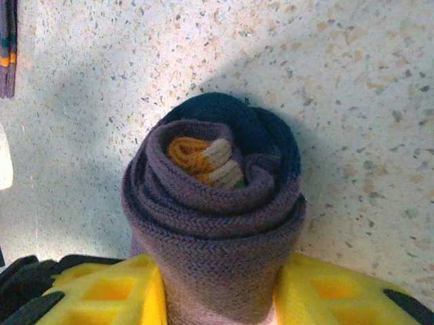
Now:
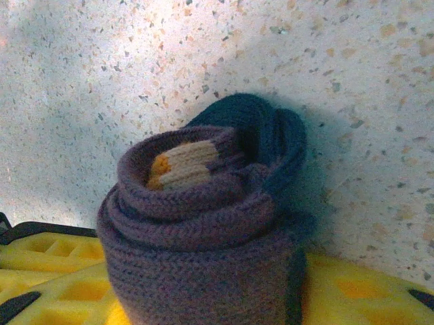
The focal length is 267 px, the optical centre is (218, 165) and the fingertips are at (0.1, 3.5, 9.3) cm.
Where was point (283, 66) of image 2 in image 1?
[250, 61]
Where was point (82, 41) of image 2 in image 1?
[95, 57]
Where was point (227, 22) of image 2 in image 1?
[207, 30]
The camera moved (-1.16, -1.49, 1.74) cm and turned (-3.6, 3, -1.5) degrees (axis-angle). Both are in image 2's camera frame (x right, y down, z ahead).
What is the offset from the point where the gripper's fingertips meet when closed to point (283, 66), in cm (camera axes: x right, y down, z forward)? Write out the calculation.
Same point in image 1: (250, 61)
Lens distortion: small
Corrected for the turn = (250, 61) rotated by (3.6, -3, 1.5) degrees = (240, 42)
Parallax in x = 240 - 283 = -43 px
Pixels from centre = 240 - 218 = 22 px
Depth = (focal length * move right - pixels from centre * move ahead) / parallax = (267 * (-1.16) - 22 * 1.74) / (-43) = (-309.72 - 38.28) / (-43) = -348 / (-43) = 8.1 cm
Right of the camera = (x - centre x) * depth / focal length = (283 - 218) * 8.1 / 267 = 2.0 cm
Down from the camera = (y - centre y) * depth / focal length = (66 - 165) * 8.1 / 267 = -3.0 cm
From the fingertips = (right, down, depth) - fingertips = (2.0, -3.0, 8.1) - (0.1, 3.5, 9.3) = (1.9, -6.5, -1.2) cm
Between the fingers? no
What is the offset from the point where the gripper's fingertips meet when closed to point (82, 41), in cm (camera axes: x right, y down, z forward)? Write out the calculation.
Same point in image 1: (95, 57)
Lens distortion: small
Corrected for the turn = (95, 57) rotated by (3.6, -3, 1.5) degrees = (77, 30)
Parallax in y = 30 - 41 = -11 px
Pixels from centre = 30 - 165 = -135 px
Depth = (focal length * move down - pixels from centre * move ahead) / parallax = (267 * (-1.49) - (-135) * 1.74) / (-11) = (-397.83 - (-234.9)) / (-11) = -162.93 / (-11) = 14.8 cm
Right of the camera = (x - centre x) * depth / focal length = (82 - 218) * 14.8 / 267 = -7.5 cm
Down from the camera = (y - centre y) * depth / focal length = (41 - 165) * 14.8 / 267 = -6.9 cm
From the fingertips = (right, down, depth) - fingertips = (-7.5, -6.9, 14.8) - (0.1, 3.5, 9.3) = (-7.6, -10.4, 5.5) cm
Between the fingers? no
